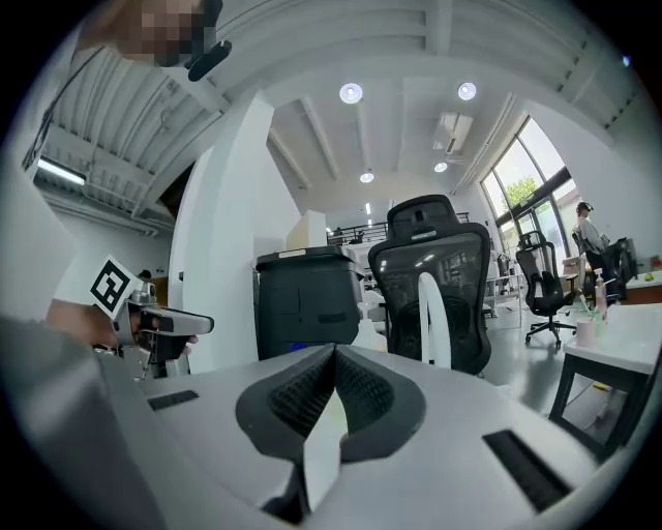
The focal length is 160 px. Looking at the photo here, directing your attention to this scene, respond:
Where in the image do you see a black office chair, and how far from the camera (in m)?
[440, 277], 0.585 m

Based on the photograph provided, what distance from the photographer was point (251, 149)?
0.74 m

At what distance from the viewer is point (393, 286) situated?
694 millimetres

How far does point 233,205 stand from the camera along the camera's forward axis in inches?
24.64

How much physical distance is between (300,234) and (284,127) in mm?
4631

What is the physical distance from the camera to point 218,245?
21.40 inches

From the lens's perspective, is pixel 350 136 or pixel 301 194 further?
pixel 301 194

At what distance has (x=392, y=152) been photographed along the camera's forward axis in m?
4.71

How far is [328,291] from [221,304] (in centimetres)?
45.1

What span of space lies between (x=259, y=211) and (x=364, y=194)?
5.35 metres

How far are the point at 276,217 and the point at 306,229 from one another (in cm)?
108.5

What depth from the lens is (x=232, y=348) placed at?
530 millimetres

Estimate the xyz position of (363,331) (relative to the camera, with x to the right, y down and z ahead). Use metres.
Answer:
(0.065, 0.145, 0.331)

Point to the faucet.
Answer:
(426, 317)

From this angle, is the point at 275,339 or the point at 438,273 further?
the point at 275,339

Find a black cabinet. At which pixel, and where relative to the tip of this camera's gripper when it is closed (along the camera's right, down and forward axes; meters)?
(305, 301), offset (-0.125, 0.108, 0.600)

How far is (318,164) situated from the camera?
17.391 feet

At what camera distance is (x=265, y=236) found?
235.2cm

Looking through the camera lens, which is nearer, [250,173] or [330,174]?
[250,173]

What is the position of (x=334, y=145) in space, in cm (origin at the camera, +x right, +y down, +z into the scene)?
(1.5, -423.6, 465.5)
